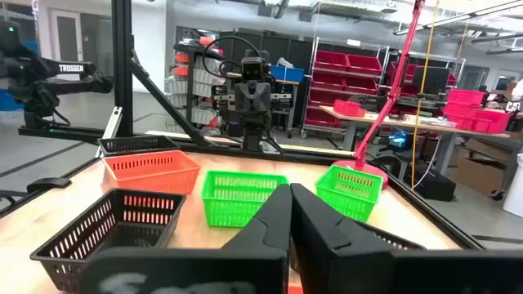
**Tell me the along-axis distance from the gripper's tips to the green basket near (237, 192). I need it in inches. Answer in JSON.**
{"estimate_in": 13.3}

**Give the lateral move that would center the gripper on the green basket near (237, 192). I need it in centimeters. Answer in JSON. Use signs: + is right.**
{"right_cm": -5.6}

